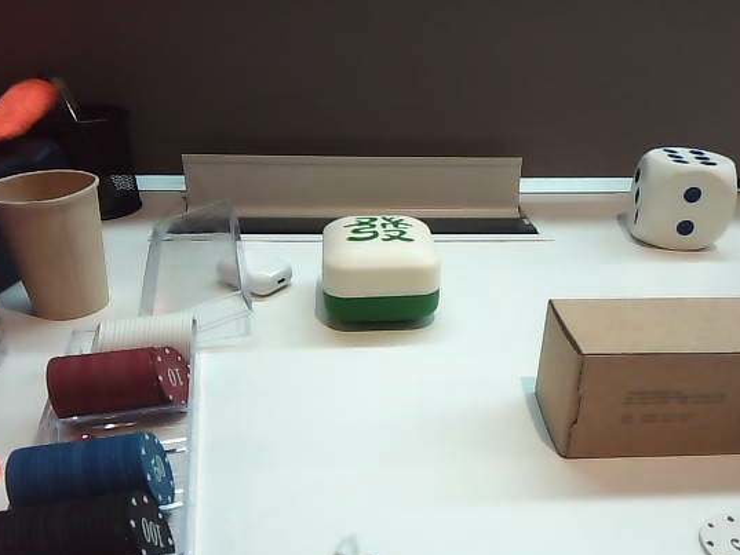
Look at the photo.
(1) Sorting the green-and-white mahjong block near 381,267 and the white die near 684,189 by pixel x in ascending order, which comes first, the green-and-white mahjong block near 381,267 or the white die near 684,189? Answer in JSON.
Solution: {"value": "the green-and-white mahjong block"}
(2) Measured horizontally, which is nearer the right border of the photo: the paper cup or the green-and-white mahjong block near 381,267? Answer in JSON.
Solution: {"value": "the green-and-white mahjong block"}
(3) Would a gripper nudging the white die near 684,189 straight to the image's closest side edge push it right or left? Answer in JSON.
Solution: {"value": "right"}
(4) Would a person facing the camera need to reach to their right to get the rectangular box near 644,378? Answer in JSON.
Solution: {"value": "no"}
